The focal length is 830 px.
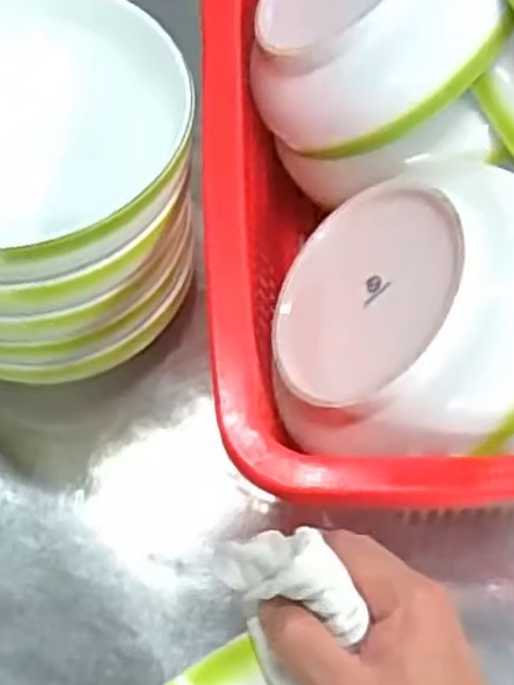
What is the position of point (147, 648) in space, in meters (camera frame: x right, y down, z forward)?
(-0.084, 0.237, 0.611)

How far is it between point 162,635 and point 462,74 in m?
0.472

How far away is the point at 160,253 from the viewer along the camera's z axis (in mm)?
634

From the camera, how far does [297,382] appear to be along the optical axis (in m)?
0.589

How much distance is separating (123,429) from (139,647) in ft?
0.604

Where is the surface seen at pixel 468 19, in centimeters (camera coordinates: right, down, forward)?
(14.6, -21.8, 61.4)

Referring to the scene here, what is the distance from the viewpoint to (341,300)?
0.603m

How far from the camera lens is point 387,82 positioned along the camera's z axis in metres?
0.645

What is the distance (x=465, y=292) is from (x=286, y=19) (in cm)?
30.2

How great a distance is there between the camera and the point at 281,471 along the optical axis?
0.475 metres

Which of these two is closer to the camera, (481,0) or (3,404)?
(481,0)

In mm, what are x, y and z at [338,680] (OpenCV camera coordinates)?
(36, 148, 345)

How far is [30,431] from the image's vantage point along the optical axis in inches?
28.51

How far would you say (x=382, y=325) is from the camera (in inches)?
22.27

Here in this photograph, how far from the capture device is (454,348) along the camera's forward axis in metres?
0.529

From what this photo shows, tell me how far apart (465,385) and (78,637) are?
34.3 centimetres

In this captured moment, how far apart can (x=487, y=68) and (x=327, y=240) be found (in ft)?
0.562

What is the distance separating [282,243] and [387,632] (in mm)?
465

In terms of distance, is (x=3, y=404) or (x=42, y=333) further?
(x=3, y=404)

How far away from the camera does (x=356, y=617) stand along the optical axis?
1.200 ft
